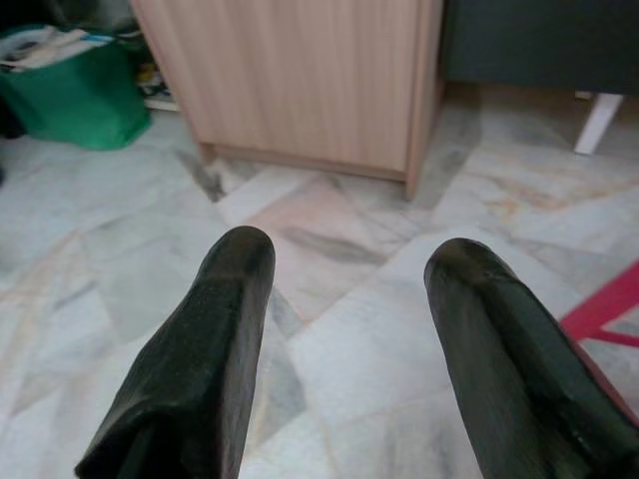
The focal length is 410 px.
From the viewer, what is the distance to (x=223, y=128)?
0.976 metres

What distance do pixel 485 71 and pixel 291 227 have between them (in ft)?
1.764

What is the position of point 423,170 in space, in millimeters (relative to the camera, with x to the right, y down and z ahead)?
(256, -179, 1017)

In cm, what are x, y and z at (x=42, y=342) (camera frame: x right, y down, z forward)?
(-59.0, 21.5, 83.8)

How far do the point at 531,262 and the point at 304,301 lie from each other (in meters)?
0.480

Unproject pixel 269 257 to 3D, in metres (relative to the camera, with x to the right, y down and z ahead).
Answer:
(-0.014, 0.004, 0.104)

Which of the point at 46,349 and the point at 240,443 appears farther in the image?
the point at 46,349

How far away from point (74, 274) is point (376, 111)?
2.547ft

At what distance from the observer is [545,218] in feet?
2.929

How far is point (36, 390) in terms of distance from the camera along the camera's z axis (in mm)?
777

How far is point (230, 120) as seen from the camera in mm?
947

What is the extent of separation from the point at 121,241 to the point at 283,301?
45.1cm

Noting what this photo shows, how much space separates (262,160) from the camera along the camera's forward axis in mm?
1068

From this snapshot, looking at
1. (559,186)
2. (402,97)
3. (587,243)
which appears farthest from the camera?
(559,186)

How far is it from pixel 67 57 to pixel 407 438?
47.10 inches

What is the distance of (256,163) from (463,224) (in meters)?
0.565

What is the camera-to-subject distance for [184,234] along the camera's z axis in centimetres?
96.7

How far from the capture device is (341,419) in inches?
26.84

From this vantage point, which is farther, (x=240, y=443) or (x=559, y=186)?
(x=559, y=186)

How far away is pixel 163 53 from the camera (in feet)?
2.805

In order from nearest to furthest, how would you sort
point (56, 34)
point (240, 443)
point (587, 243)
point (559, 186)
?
point (240, 443) → point (587, 243) → point (559, 186) → point (56, 34)

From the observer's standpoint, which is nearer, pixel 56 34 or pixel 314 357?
pixel 314 357

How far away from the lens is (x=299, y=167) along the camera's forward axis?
1049 millimetres
